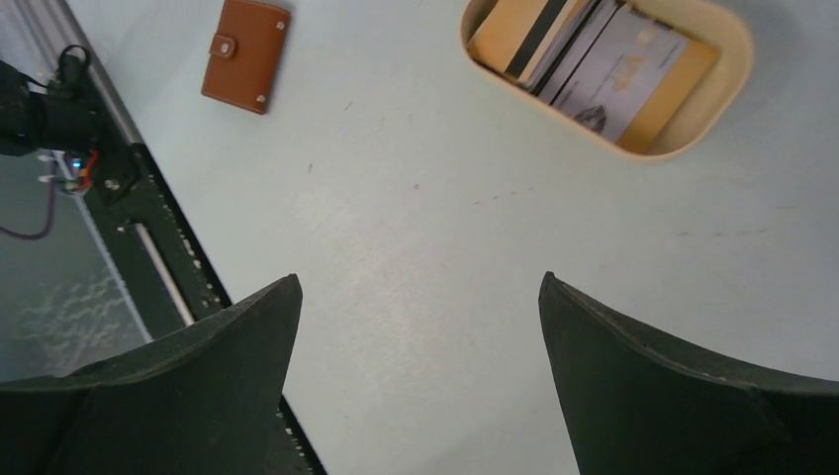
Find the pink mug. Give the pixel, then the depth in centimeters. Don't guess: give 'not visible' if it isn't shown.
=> not visible
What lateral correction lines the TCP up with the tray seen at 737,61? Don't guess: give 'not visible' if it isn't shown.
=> Close to 20.3cm right.
